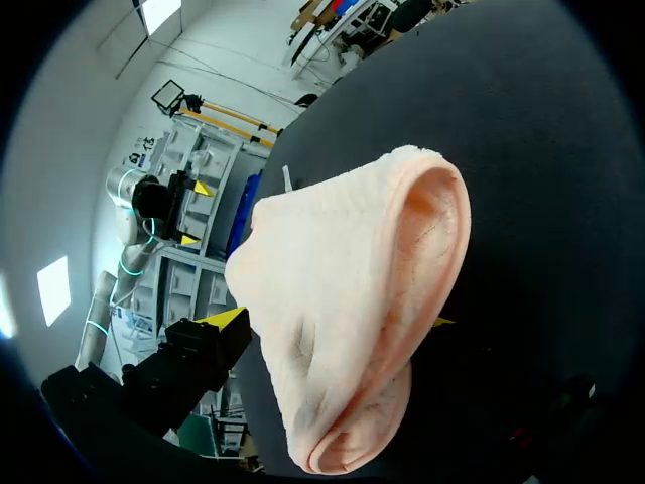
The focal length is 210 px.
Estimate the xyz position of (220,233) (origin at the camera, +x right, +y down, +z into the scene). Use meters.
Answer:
(-1.157, -0.069, 2.089)

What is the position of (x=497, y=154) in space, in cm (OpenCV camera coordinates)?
(9.0, -4.5, 7.8)

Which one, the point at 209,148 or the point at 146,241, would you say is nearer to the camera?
the point at 146,241

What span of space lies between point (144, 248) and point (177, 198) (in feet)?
0.865

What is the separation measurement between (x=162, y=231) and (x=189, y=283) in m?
1.761

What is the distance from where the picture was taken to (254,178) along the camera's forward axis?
70.26 inches

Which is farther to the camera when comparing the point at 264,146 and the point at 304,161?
the point at 264,146

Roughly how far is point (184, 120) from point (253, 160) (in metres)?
0.887

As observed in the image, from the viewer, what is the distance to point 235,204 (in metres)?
2.106

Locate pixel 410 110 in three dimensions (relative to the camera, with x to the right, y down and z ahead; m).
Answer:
(0.071, -0.110, 0.146)

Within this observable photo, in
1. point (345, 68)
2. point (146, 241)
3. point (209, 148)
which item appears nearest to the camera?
point (146, 241)

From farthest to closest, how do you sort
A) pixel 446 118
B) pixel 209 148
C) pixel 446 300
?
pixel 209 148
pixel 446 118
pixel 446 300

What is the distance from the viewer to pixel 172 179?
0.336m

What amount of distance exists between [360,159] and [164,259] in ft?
7.495

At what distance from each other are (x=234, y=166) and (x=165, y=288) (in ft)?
5.063

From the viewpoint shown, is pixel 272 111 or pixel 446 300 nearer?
pixel 446 300

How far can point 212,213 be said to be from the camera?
1679 millimetres

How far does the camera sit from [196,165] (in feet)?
5.041

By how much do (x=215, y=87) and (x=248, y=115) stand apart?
21.39 inches

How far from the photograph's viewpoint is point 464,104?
9.9 centimetres

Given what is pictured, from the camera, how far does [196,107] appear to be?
1.410 meters

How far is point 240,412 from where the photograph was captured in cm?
226.2

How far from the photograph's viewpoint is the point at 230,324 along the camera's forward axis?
0.082 meters
